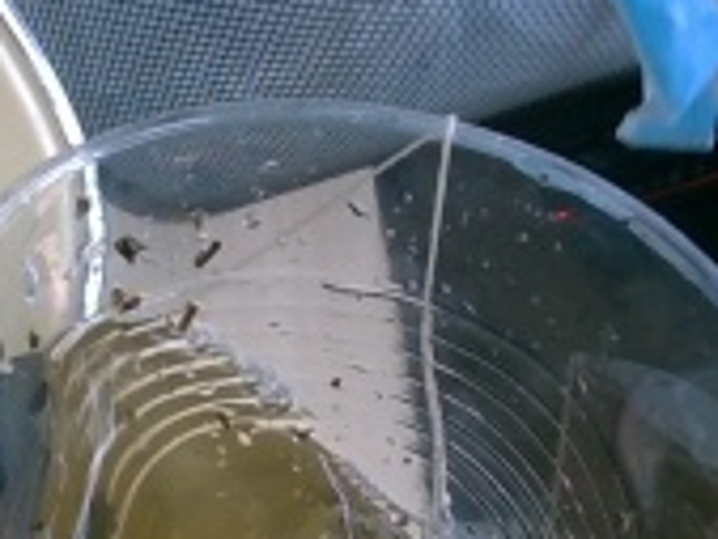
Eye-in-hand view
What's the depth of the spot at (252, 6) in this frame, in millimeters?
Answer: 286
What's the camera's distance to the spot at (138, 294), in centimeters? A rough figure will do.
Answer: 13
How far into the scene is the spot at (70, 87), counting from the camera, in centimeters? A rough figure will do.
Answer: 32
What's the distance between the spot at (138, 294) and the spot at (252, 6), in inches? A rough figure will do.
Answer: 7
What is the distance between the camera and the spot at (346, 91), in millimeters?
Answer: 309
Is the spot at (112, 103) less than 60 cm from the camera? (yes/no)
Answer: Yes
